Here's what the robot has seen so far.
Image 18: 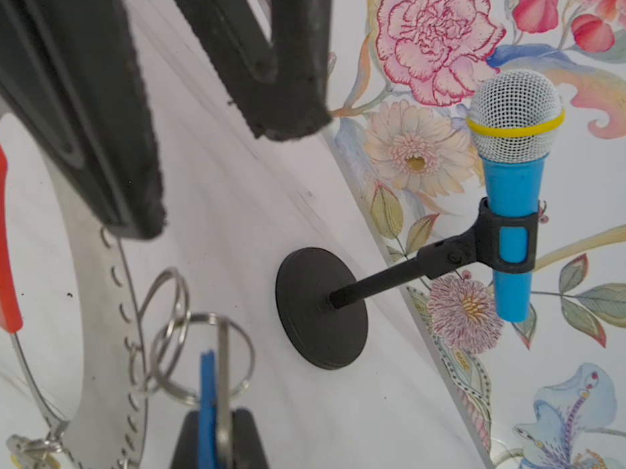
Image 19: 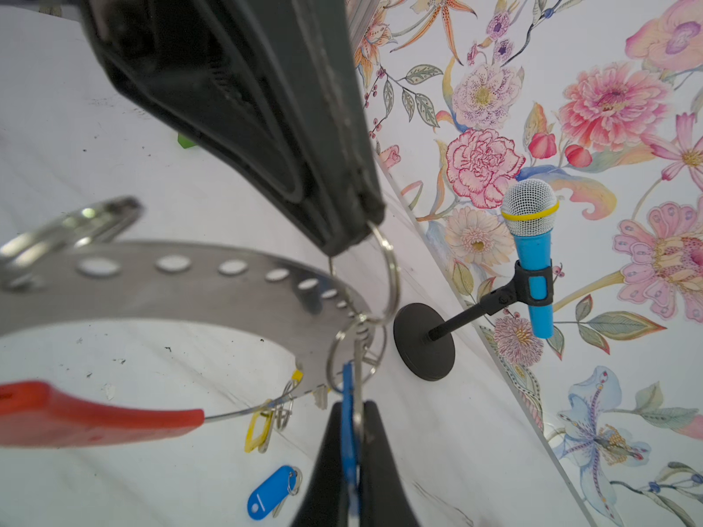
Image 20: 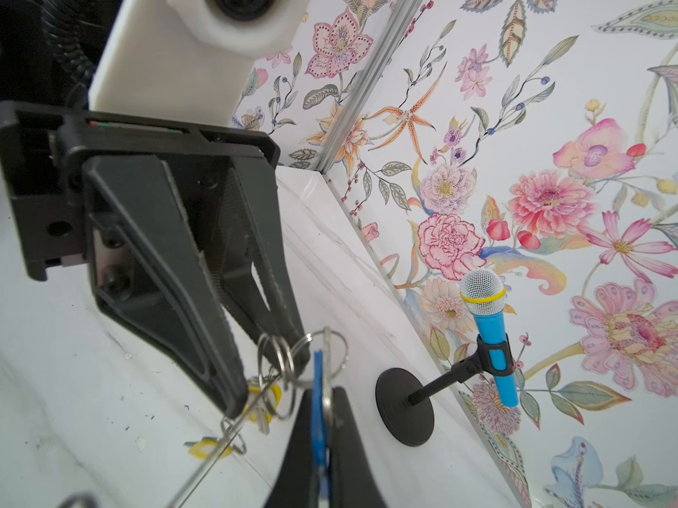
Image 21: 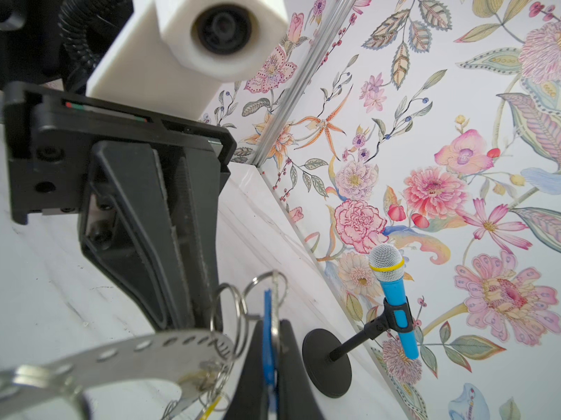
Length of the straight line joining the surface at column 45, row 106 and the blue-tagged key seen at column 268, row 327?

approx. 10.9 cm

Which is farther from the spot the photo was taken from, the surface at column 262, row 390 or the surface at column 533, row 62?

the surface at column 533, row 62

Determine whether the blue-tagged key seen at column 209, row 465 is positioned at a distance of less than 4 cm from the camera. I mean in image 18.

no

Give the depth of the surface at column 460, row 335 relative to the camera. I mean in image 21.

approx. 51.6 cm

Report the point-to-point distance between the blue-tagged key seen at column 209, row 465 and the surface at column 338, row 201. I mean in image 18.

approx. 51.2 cm

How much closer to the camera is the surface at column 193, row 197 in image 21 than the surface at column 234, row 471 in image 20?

23.1 cm

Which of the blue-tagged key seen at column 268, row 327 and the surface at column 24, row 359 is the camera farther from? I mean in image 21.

the surface at column 24, row 359

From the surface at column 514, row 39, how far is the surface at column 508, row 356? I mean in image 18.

approx. 33.8 cm

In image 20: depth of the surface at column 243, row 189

approx. 11.1 cm

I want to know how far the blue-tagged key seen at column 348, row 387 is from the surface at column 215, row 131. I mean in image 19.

approx. 6.9 cm

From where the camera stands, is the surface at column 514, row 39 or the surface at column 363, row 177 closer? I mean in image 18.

the surface at column 514, row 39

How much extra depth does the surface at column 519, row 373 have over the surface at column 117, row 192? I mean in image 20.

approx. 49.0 cm

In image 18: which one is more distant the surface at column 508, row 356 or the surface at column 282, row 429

the surface at column 508, row 356

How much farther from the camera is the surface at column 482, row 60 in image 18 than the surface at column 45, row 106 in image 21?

45.8 cm

